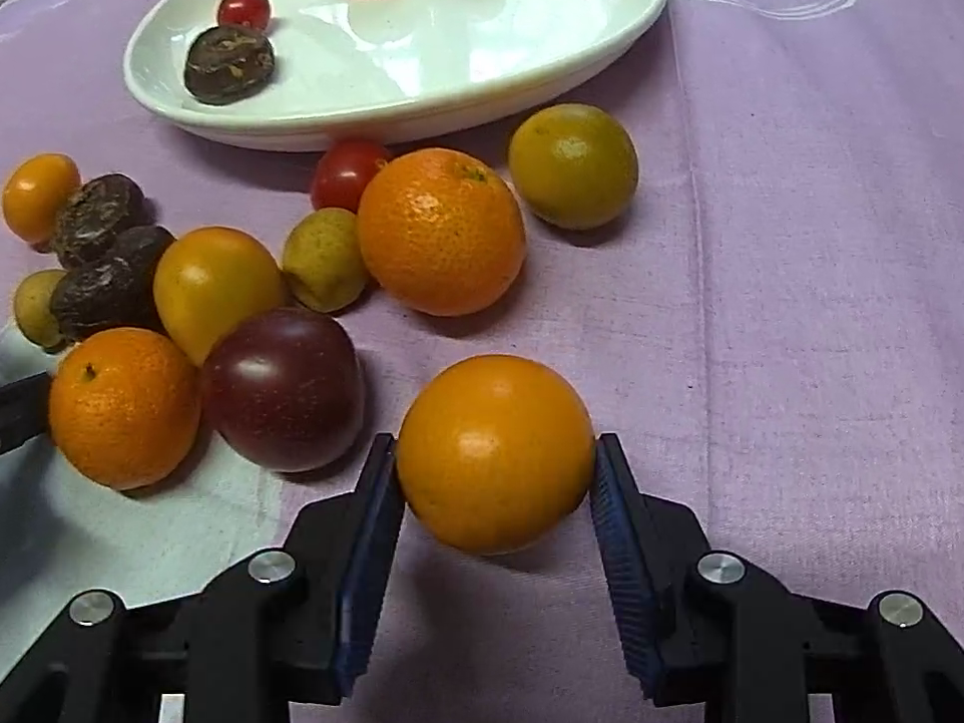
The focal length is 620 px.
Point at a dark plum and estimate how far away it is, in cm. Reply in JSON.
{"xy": [286, 403], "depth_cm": 12.7}
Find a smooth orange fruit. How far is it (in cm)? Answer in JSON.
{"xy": [495, 452], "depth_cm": 9.9}
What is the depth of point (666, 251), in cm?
18.1
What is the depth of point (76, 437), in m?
0.125
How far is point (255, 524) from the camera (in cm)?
13.8
